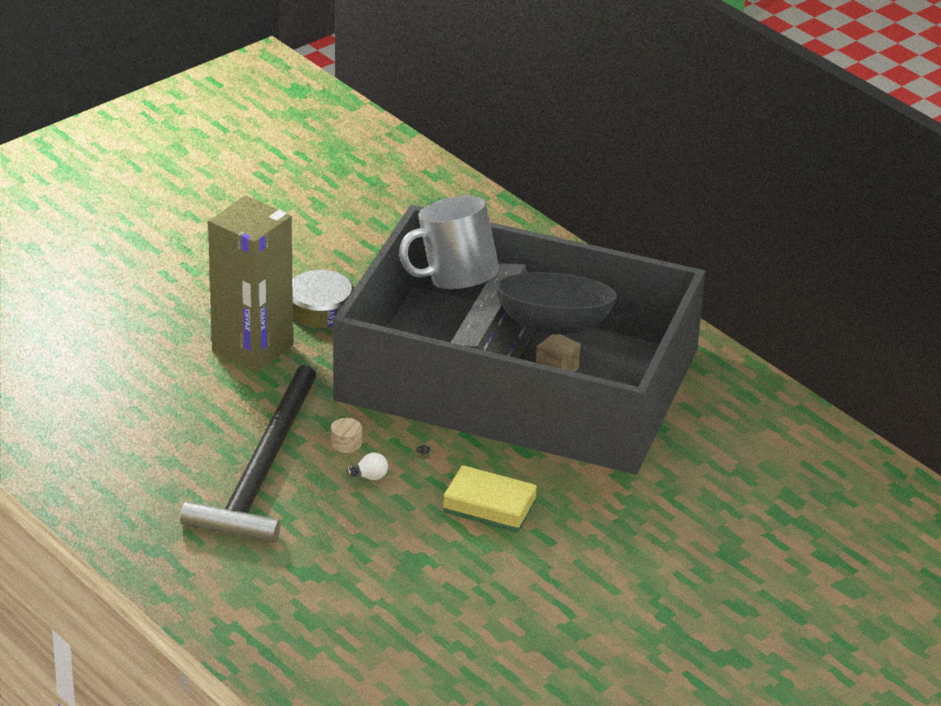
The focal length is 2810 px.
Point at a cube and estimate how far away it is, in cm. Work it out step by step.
Position in the image: (559, 353)
Edges: (537, 346), (579, 356)
Apparent size = sqrt((579 - 537)**2 + (356 - 346)**2) = 43 px
Actual size ~ 5.2 cm
Distance = focal length * actual size / apparent size = 2810 * 5.2 / 43 = 339.8 cm
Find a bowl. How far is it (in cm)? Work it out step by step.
Position in the image: (555, 301)
Edges: (498, 299), (612, 307)
Apparent size = sqrt((612 - 498)**2 + (307 - 299)**2) = 114 px
Actual size ~ 13.4 cm
Distance = focal length * actual size / apparent size = 2810 * 13.4 / 114 = 330.3 cm
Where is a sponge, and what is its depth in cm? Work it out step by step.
Position in the image: (489, 498)
Edges: (448, 487), (530, 509)
Apparent size = sqrt((530 - 448)**2 + (509 - 487)**2) = 85 px
Actual size ~ 9.7 cm
Distance = focal length * actual size / apparent size = 2810 * 9.7 / 85 = 320.7 cm
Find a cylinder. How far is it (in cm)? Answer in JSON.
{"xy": [346, 434], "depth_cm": 328.3}
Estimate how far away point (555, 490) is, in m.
3.250
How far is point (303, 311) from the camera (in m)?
3.470
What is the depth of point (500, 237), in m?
3.466
